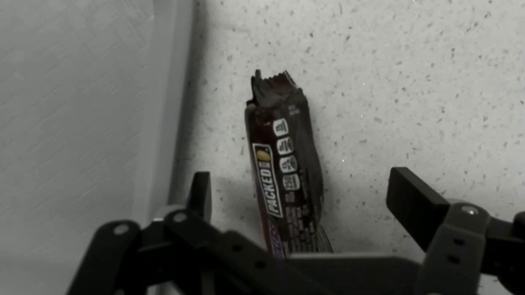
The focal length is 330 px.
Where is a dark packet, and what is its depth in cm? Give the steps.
Location: (287, 180)
Endpoints: (252, 166), (318, 157)
Size in pixels = √((318 − 252)² + (166 − 157)²) = 67 px
Physical size ≈ 3.1 cm
Distance from the camera = focal length × physical size / size in pixels = 330 × 3.1 / 67 = 15.3 cm
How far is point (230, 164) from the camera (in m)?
0.18
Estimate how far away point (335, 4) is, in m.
0.16
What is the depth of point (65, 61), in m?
0.16
